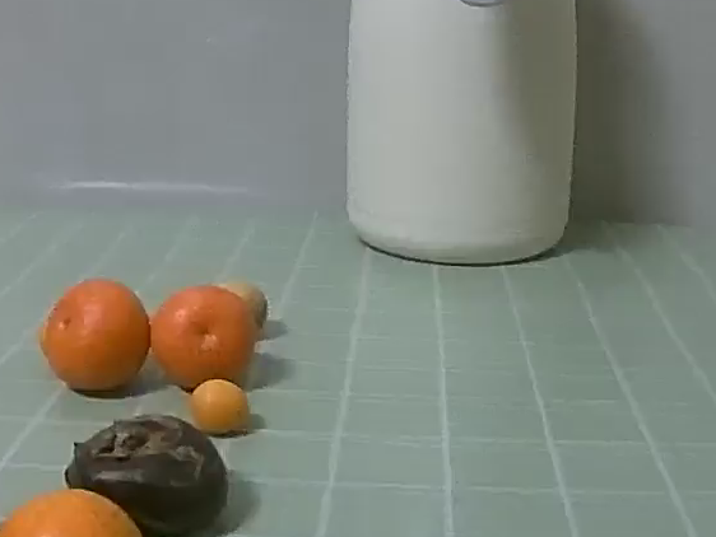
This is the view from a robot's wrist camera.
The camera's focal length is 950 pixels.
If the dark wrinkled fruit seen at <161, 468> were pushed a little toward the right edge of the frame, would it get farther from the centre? No
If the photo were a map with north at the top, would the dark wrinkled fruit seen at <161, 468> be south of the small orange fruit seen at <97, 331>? Yes
